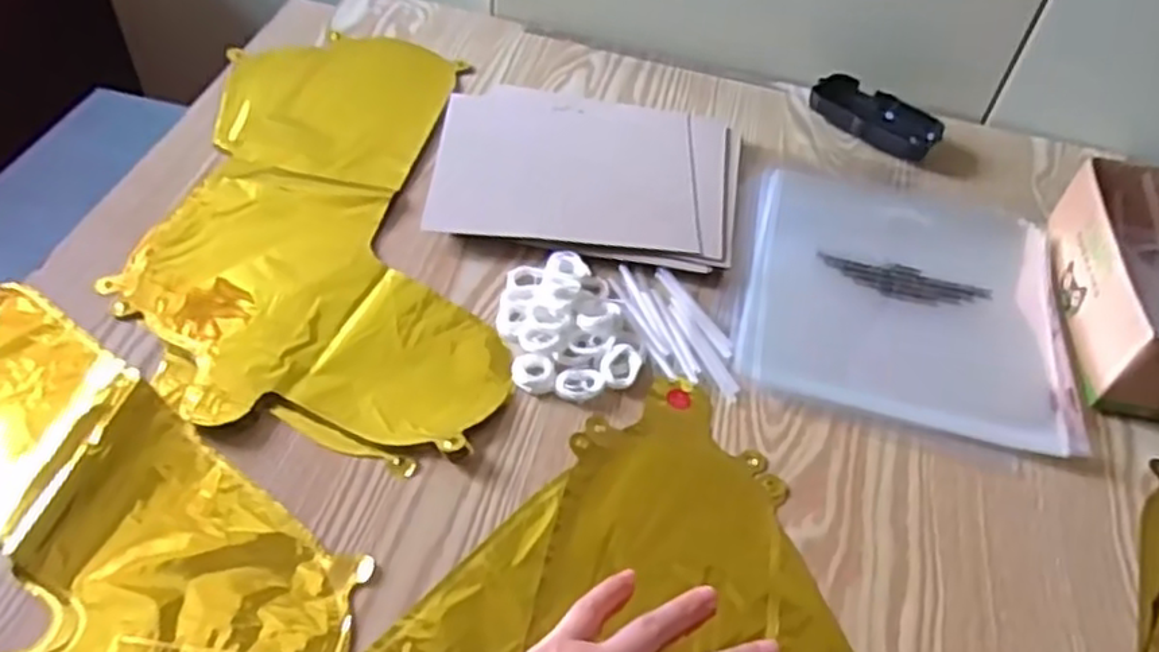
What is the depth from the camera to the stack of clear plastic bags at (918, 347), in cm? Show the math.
Edge pixels: (734, 329), (1078, 397)
Real size parallel to the image plane ≈ 24.4 cm
Apparent size = √((1078 − 734)² + (397 − 329)²) = 351 px
Focal length ≈ 850 px
Depth = focal length × real size ÷ apparent size = 850 × 24.4 ÷ 351 = 59.1 cm
